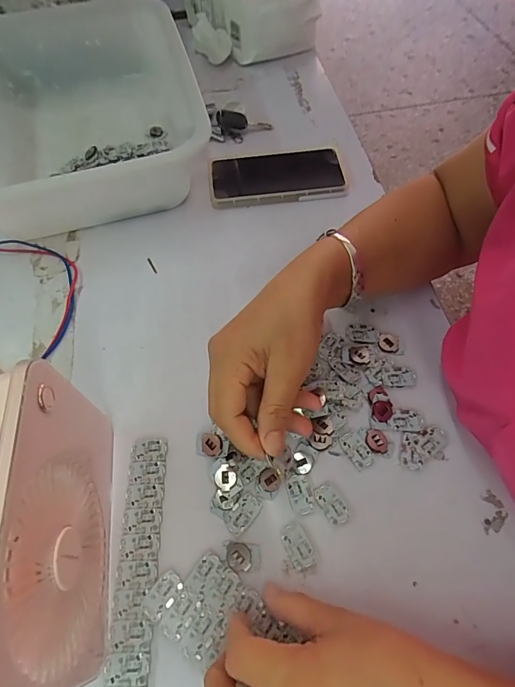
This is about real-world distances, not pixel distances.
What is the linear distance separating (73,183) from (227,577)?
1.196 ft

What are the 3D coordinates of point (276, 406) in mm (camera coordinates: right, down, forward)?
(13, 43, 264)

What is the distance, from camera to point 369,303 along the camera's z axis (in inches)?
15.51

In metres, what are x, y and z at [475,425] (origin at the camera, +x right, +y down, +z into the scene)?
(0.158, 0.060, 0.286)

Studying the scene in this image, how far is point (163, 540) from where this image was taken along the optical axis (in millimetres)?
295

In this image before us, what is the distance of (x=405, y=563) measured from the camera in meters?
0.287

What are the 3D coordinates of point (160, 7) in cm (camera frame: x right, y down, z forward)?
(-14.5, -49.9, 59.7)

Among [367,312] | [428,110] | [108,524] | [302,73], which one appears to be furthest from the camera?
[428,110]

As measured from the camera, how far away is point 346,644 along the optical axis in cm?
20.3

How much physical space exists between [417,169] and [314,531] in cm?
167.1

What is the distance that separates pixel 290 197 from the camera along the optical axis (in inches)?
18.64

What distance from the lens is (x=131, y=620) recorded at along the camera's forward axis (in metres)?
0.270

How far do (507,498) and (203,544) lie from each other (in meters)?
0.236

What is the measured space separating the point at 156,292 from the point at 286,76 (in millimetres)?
420

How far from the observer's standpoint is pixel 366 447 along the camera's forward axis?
1.064ft

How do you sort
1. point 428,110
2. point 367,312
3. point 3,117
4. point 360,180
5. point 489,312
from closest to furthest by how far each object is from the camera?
point 489,312 → point 367,312 → point 360,180 → point 3,117 → point 428,110

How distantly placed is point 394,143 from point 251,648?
1.864 metres

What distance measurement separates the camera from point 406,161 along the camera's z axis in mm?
1625

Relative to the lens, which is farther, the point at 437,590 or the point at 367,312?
the point at 367,312

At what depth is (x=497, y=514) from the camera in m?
0.299

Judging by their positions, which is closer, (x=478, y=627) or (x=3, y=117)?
(x=478, y=627)

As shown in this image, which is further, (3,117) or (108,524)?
(3,117)

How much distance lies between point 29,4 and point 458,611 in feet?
2.872
